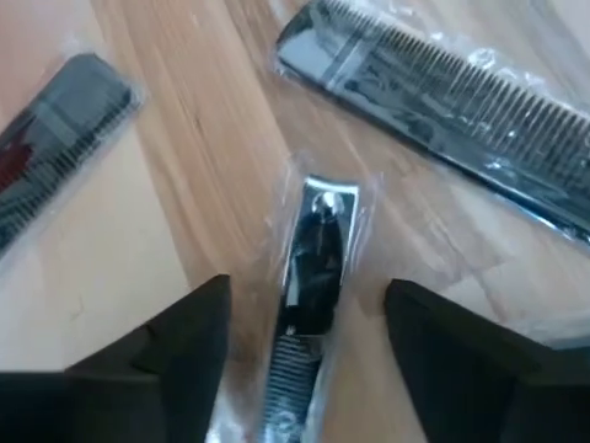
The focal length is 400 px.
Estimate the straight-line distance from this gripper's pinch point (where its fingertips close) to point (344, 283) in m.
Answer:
0.010

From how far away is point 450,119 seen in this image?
0.115 metres

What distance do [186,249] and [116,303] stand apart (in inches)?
1.06

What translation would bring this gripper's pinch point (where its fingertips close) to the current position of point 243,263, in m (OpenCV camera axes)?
(-0.019, -0.007, 0.005)

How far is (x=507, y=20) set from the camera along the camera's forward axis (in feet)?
0.388

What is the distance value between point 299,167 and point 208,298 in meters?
0.049

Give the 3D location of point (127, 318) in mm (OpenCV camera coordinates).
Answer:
(-50, 29, 115)

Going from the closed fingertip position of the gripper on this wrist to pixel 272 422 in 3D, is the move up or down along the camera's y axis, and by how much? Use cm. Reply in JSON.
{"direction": "down", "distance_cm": 3.4}

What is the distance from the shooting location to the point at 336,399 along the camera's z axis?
0.345 ft

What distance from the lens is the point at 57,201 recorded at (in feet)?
0.408

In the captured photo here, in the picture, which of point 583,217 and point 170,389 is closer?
point 170,389

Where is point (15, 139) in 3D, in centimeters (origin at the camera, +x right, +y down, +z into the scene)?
(-9.5, -2.8, 13.0)

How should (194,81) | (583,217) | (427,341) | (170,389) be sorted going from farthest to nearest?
(194,81)
(583,217)
(427,341)
(170,389)

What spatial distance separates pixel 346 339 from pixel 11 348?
0.102 metres

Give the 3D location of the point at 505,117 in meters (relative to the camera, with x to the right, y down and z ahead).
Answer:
(0.058, -0.029, 0.113)

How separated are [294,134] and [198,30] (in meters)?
0.050

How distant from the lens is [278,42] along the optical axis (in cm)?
12.5

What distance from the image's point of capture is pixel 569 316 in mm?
103

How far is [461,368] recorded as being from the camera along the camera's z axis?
73 mm

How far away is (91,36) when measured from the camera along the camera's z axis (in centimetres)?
13.4

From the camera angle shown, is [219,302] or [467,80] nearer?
[219,302]

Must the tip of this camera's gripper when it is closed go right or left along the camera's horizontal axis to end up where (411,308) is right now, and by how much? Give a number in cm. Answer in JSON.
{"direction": "right", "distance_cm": 2.2}

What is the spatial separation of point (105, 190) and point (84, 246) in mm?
19

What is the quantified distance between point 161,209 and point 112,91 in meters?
0.045

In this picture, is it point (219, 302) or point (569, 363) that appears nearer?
point (569, 363)

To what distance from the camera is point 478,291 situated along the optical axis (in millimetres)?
106

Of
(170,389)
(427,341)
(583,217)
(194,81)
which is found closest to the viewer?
(170,389)
